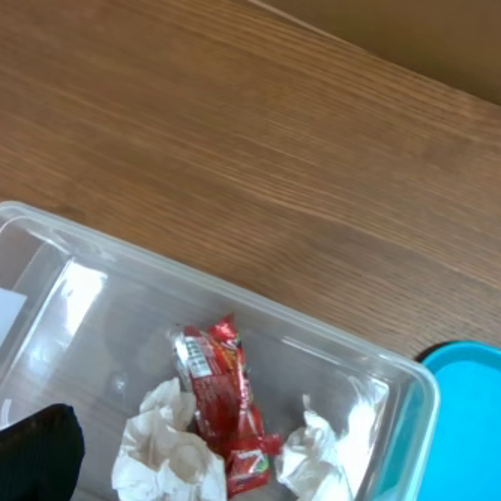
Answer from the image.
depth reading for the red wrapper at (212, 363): 0.36m
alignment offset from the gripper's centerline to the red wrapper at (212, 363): 0.08m left and 0.16m down
